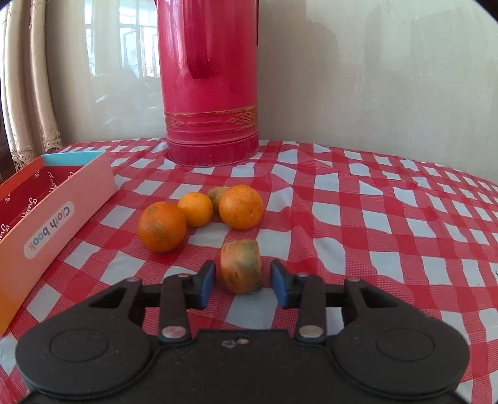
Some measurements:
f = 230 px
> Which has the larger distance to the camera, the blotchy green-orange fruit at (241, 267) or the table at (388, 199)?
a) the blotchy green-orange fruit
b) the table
b
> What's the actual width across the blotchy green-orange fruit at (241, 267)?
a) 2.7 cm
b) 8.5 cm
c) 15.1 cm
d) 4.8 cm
a
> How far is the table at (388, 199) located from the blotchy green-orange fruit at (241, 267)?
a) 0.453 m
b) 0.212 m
b
